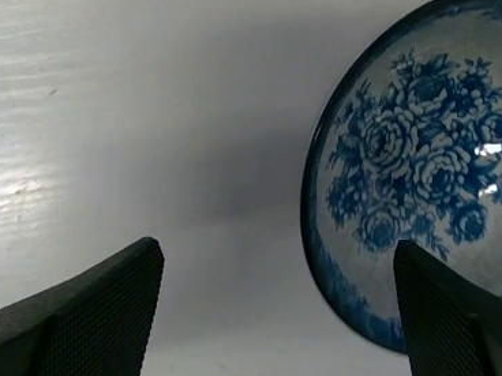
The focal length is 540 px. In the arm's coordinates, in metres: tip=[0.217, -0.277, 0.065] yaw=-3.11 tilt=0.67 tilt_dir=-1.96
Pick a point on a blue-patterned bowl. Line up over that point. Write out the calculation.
Blue-patterned bowl: at (476, 155)
Spot straight below the gripper: (237, 195)
Gap right in the picture ≈ 0.091 m
Gap up in the picture ≈ 0.012 m
Picture right, in the arm's axes = (cos(yaw), sin(yaw)) = (cos(-3.11), sin(-3.11)) = (-1.000, -0.032)
Picture up, in the arm's axes = (-sin(yaw), cos(yaw)) = (0.032, -1.000)
Move = gap right · picture right + gap up · picture up = 0.091 · (-1.000, -0.032) + 0.012 · (0.032, -1.000) = (-0.091, -0.015) m
Target = tip + move = (0.217, -0.277) + (-0.091, -0.015) = (0.126, -0.292) m
Length of the move = √((-0.091)² + (-0.015)²) = 0.092 m
Lined up before the move (within 0.02 m)? 0.092 ≥ 0.02, so no
